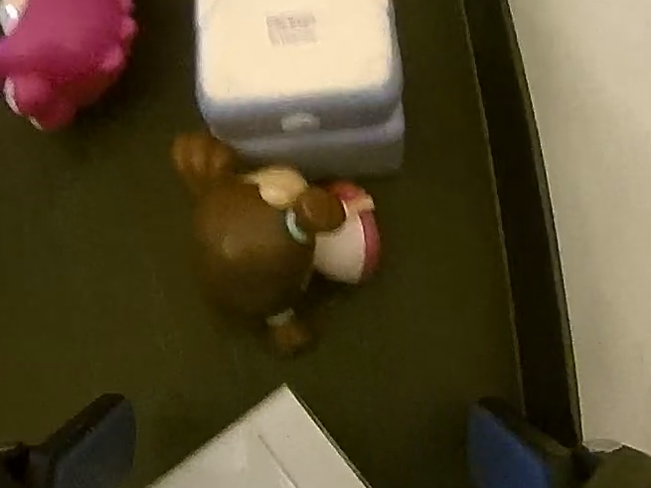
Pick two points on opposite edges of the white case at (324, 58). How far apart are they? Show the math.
Physical size ≈ 4.2 cm
Opposite edges: (195, 74), (399, 49)
Size in the image = √((399 − 195)² + (74 − 49)²) = 206 px
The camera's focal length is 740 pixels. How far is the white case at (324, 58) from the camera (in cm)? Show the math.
Distance from the camera = focal length × physical size ÷ size in the image = 740 × 4.2 ÷ 206 = 15.1 cm
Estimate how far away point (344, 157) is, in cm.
16.6
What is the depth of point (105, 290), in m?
0.178
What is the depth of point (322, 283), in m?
0.173
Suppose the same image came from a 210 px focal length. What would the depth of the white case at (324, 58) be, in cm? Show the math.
Distance from the camera = focal length × physical size ÷ size in the image = 210 × 4.2 ÷ 206 = 4.3 cm
